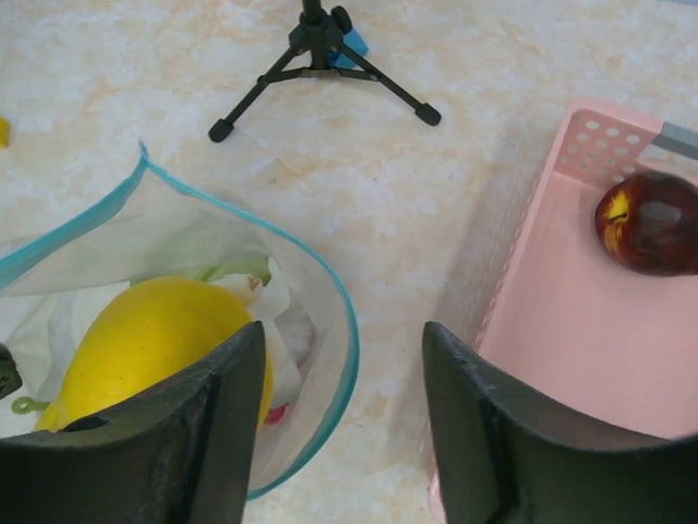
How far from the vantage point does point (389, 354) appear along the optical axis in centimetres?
36.6

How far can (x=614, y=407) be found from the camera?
1.146 feet

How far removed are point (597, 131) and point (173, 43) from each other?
0.380m

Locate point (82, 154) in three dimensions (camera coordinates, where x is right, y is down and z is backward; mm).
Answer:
(-236, -95, -419)

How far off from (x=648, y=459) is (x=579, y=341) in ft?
1.177

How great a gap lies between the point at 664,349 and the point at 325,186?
30.0 cm

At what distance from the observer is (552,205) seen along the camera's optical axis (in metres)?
0.392

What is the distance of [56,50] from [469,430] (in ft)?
1.714

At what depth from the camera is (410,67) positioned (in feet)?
1.421

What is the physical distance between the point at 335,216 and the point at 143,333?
25.9 centimetres

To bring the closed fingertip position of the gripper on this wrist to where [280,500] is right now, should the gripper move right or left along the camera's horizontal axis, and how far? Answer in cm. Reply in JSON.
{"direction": "left", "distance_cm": 4.8}

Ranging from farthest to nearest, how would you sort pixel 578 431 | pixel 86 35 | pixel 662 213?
pixel 86 35 > pixel 662 213 > pixel 578 431

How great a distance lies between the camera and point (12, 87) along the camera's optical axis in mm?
439

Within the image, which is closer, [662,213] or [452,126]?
[662,213]

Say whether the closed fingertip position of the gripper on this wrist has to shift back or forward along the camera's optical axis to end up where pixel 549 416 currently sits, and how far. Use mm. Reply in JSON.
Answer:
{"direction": "back", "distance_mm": 73}

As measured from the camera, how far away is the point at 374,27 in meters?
0.446

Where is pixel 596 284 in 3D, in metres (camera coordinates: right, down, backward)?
(0.198, 0.018, -0.373)

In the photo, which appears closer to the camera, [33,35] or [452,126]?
[452,126]

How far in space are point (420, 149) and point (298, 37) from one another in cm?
13.4

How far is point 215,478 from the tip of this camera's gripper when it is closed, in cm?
6.5

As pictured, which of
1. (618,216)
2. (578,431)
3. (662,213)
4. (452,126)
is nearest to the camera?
(578,431)

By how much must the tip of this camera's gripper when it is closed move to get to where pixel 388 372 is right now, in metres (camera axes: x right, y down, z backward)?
(0.032, 0.064, -0.213)

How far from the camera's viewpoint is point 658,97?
1.374 ft

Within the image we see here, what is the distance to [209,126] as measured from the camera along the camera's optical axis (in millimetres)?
423

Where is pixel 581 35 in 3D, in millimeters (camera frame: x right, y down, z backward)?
(219, -213, -438)

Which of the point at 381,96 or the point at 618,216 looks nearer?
the point at 618,216

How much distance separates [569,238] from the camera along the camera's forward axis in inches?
15.12
